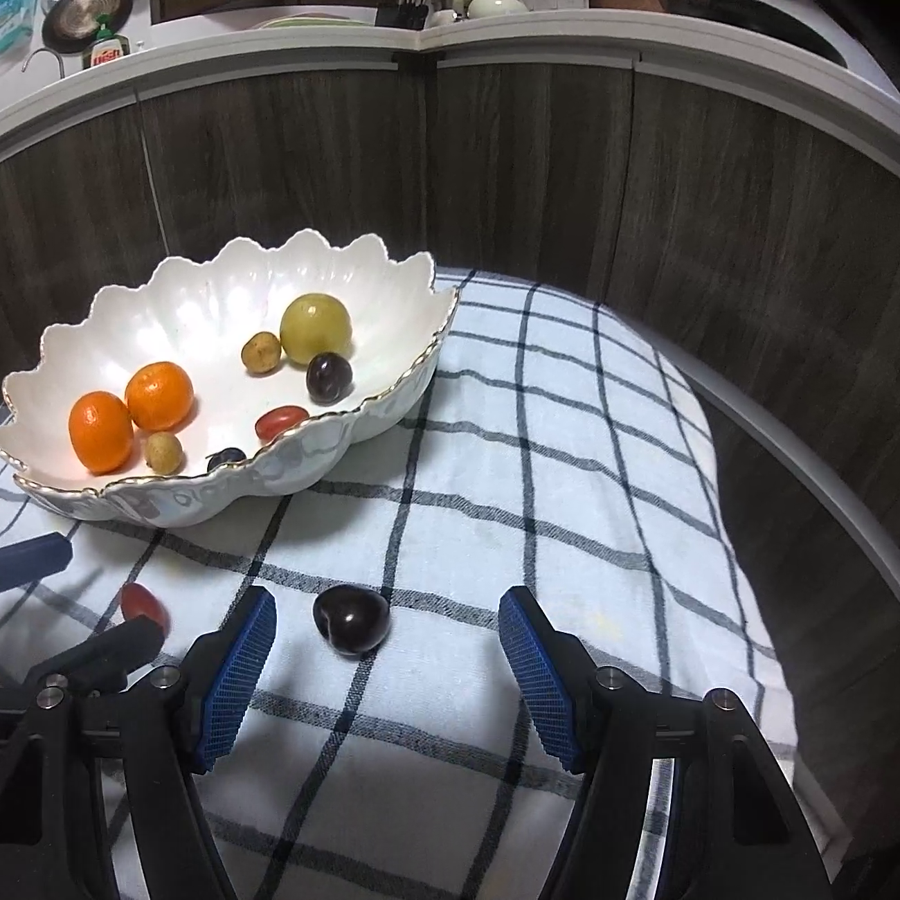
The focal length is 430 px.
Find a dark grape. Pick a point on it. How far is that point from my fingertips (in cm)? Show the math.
Where the fingertips would meet: at (391, 595), depth ≈ 12.9 cm
Dark grape: at (329, 373), depth ≈ 23.1 cm
Ahead = object depth - fingertip depth = 23.1 - 12.9 = 10.2 cm
Right of the fingertips ≈ -3.3 cm
Down from the fingertips ≈ -9.4 cm
Straight-line distance = sqrt(ahead^2 + right^2 + down^2) = sqrt(10.2^2 + (-3.3)^2 + (-9.4)^2) = 14.3 cm
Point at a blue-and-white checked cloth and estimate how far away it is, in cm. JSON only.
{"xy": [552, 460], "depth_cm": 20.8}
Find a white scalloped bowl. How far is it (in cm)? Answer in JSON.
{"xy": [194, 313], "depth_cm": 30.6}
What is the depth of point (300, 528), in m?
0.192
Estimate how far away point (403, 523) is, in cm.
19.0
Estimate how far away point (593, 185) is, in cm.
36.7
